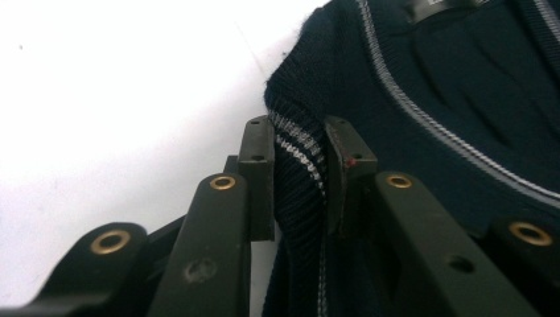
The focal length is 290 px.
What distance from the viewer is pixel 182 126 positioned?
141 mm

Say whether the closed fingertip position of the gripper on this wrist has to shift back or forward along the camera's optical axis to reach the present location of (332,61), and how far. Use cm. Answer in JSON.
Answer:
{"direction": "forward", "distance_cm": 4.2}

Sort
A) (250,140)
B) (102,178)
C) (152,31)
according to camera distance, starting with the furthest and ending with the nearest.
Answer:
(152,31), (102,178), (250,140)

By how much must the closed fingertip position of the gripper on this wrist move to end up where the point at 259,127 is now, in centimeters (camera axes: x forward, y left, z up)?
(0.2, 1.3, 0.7)

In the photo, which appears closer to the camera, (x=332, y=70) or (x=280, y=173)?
(x=280, y=173)

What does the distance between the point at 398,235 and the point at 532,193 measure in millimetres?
134

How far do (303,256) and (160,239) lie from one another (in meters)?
0.05

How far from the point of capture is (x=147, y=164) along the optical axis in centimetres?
13.1

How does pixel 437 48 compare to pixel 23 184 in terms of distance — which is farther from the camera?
pixel 437 48

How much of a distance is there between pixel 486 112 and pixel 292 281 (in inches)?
6.32

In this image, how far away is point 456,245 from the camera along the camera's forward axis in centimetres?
5.7

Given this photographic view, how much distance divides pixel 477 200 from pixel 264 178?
0.413 feet

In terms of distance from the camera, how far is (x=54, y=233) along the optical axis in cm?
11.5

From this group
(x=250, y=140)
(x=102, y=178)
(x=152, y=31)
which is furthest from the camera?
(x=152, y=31)

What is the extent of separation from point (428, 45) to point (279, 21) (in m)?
0.10

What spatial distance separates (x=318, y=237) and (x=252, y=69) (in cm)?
10.3

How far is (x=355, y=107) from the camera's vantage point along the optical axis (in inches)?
6.32

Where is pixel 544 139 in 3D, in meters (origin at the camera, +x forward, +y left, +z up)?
(0.171, -0.159, 0.012)

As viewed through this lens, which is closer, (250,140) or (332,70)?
(250,140)

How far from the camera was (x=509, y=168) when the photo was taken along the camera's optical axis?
0.15m

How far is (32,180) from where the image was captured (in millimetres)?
122

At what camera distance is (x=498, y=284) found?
0.159ft

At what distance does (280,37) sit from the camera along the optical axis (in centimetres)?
17.2

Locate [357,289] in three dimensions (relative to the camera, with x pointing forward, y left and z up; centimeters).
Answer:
(10.1, -2.7, -4.7)

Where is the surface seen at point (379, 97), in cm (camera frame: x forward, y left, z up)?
(16.5, -5.7, 3.6)

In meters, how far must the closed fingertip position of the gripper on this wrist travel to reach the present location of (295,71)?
0.04

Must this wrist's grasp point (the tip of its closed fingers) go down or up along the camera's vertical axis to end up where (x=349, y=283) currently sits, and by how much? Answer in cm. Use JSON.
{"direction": "down", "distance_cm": 4.9}
